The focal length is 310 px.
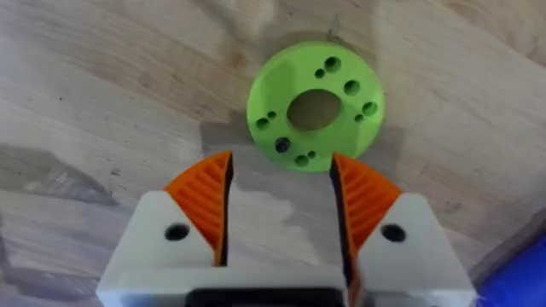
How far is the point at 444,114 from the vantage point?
0.220 meters

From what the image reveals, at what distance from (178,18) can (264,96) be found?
0.230 feet

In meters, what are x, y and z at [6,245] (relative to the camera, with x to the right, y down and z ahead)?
(-0.247, 0.088, 0.285)

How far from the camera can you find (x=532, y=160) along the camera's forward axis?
240 millimetres

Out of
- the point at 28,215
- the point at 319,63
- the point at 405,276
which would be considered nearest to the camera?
the point at 405,276

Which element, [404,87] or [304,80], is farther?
[404,87]

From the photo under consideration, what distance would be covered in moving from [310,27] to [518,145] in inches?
7.09

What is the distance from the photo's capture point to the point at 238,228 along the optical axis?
0.274 meters

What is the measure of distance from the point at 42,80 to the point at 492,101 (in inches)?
12.04

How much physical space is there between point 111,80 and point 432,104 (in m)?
0.219

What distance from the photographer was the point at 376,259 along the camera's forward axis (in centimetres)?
10.5

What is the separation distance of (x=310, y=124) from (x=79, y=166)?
181 millimetres

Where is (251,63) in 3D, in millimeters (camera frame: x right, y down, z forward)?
(-16, -55, 202)

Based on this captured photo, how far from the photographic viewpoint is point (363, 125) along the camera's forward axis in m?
0.203

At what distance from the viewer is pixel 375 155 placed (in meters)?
0.237

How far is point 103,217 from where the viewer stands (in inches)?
10.56

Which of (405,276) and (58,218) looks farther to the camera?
(58,218)

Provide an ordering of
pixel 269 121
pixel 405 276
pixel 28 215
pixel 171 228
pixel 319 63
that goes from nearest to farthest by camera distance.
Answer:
pixel 405 276
pixel 171 228
pixel 319 63
pixel 269 121
pixel 28 215

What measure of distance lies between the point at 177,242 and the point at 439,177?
0.214 meters

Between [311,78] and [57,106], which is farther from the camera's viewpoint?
[57,106]

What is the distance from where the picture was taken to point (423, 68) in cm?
20.4

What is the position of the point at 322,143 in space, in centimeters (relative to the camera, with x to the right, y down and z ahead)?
(3.0, -0.4, 21.0)

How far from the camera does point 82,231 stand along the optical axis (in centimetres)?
27.6
